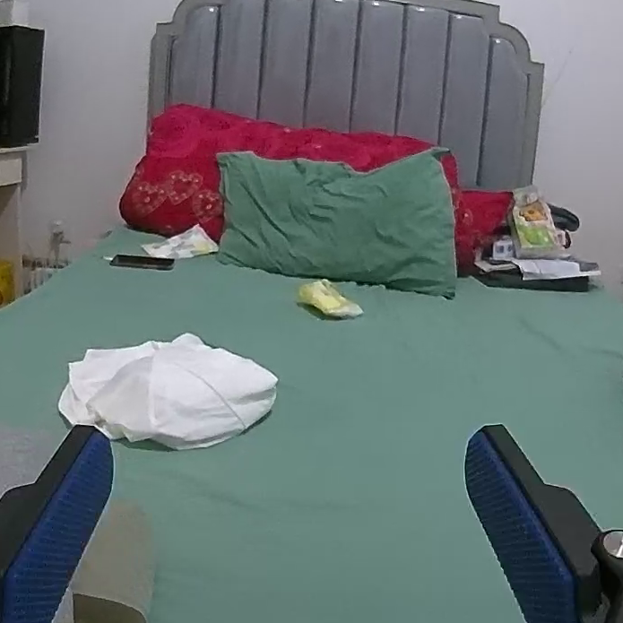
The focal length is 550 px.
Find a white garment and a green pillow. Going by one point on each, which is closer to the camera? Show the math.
White garment: pixel (184, 393), depth ≈ 66.4 cm
Green pillow: pixel (303, 219), depth ≈ 140.4 cm
Depths: 66.4 < 140.4
Closer: white garment
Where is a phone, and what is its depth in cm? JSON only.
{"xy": [124, 259], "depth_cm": 135.6}
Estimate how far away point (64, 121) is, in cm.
198.1
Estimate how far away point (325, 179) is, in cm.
145.4
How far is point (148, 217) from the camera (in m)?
1.57
